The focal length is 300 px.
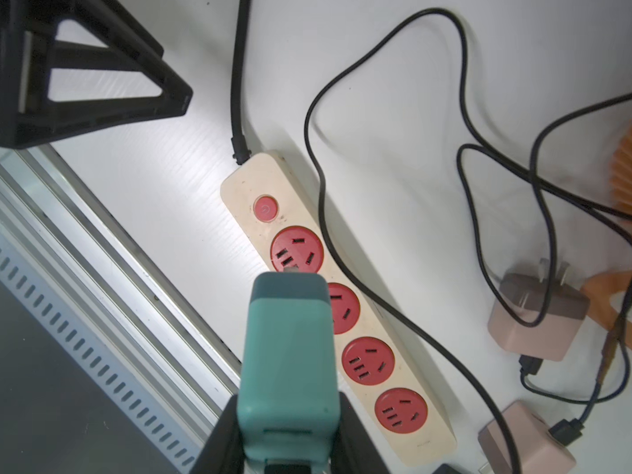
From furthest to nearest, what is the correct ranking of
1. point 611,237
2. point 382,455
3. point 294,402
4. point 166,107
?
point 382,455
point 611,237
point 166,107
point 294,402

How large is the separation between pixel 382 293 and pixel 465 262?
0.061 m

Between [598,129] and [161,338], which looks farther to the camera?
[161,338]

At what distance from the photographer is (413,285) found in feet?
0.772

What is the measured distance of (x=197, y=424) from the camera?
0.917 feet

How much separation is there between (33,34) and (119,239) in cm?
18.0

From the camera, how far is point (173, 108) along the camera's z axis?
147 millimetres

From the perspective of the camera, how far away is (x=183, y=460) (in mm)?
292

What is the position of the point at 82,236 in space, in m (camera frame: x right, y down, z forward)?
(-0.206, -0.001, 0.242)

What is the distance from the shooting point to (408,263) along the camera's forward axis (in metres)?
0.231

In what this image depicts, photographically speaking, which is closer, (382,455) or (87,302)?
(87,302)

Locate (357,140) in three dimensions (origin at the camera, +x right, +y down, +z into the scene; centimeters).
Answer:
(2.7, -6.2, 21.1)

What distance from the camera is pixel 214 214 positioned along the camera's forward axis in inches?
9.09

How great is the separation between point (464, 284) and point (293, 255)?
0.423 ft

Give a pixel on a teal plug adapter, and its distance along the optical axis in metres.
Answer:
[289,348], 0.080 metres

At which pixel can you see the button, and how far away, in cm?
(265,207), 19.5 cm

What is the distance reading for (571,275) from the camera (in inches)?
8.95

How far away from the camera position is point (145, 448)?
0.292 m

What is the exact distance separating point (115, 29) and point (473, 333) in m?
0.278
